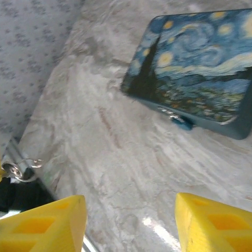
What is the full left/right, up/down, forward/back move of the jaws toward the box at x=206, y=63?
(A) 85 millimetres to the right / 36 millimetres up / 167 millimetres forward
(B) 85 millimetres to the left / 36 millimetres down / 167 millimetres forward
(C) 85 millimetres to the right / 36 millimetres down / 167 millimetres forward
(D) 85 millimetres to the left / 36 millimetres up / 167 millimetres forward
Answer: A
